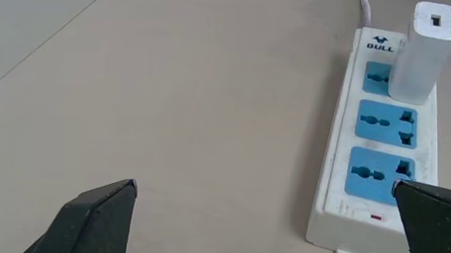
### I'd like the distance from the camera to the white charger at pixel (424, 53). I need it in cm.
Depth: 21.1 centimeters.

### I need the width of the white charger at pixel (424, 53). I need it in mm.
24 millimeters or so.

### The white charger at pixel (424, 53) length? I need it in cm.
That's around 5.7 centimeters.

